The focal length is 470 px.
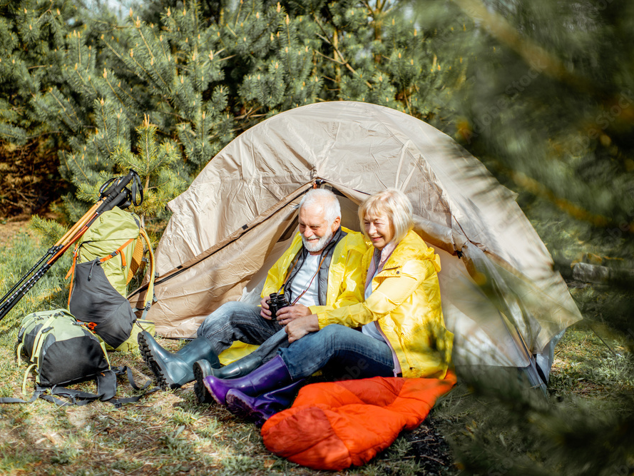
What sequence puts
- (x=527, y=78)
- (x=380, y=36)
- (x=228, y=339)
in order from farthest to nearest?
1. (x=380, y=36)
2. (x=228, y=339)
3. (x=527, y=78)

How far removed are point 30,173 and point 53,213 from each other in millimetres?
1157

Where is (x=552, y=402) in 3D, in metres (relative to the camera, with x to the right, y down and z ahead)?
(0.48, 0.33, 0.96)

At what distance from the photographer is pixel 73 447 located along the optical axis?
2.16 m

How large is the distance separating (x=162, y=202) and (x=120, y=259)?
104cm

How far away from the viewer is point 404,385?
97.0 inches

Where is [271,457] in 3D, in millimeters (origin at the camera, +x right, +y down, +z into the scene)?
(-208, 996, 2139)

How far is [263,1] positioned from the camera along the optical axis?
562 centimetres

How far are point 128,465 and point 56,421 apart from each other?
1.85 feet

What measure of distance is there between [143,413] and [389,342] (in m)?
1.37

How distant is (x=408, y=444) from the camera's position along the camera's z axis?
86.3 inches

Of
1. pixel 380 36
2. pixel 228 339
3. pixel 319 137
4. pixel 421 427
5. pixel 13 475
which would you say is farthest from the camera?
pixel 380 36

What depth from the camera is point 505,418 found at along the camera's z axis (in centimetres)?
86

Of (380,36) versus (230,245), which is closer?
(230,245)

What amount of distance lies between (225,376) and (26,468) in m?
0.94

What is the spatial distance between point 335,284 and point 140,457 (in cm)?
138

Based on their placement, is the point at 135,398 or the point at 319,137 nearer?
the point at 135,398

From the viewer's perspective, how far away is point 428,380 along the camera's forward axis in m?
2.51

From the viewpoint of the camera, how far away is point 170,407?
257cm

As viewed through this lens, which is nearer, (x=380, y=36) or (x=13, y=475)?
(x=13, y=475)

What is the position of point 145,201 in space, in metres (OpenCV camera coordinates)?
(-1.48, -0.31, 4.04)

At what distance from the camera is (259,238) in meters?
3.39

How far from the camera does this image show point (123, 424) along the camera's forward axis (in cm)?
239
